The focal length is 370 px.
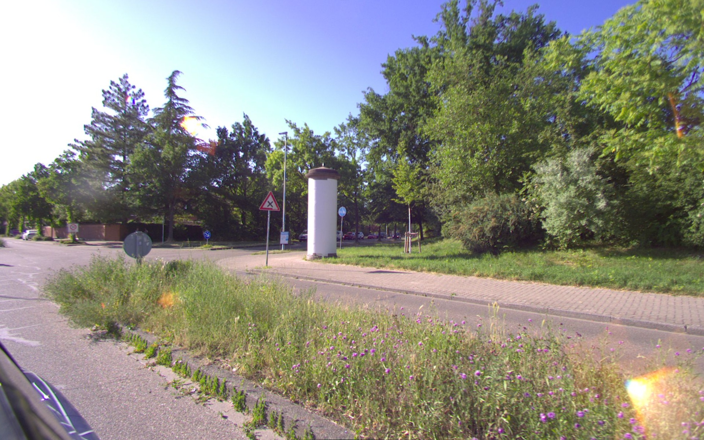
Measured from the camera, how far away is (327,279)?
11345mm

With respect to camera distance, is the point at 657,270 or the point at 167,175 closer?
the point at 657,270

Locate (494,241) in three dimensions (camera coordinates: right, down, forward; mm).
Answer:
(5719, 859, 14134)

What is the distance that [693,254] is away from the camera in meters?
10.4

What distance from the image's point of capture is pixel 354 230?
43.9m

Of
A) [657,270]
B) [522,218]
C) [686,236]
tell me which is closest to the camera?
[657,270]

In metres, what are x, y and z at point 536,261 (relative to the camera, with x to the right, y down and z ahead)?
(6.33, 1.37, 12.17)

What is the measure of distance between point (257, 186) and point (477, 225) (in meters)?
37.9

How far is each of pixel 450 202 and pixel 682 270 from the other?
1228 cm

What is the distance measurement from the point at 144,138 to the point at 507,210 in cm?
4357

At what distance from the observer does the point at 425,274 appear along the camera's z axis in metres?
12.0

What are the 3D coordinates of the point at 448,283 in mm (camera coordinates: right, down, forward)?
(2867, 1768, 10234)

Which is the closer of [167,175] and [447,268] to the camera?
[447,268]

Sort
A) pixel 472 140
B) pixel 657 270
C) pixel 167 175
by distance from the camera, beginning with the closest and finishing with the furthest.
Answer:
pixel 657 270
pixel 472 140
pixel 167 175

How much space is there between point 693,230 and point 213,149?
1643 inches

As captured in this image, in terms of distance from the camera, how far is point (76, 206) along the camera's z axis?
35099 millimetres

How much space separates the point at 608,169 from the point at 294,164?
21004 millimetres

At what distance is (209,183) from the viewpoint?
35.5 m

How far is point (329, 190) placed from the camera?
16.6m

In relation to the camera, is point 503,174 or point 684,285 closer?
point 684,285

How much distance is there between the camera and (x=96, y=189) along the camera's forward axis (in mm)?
42076

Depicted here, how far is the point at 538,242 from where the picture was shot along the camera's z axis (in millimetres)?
14590

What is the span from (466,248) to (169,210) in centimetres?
3973
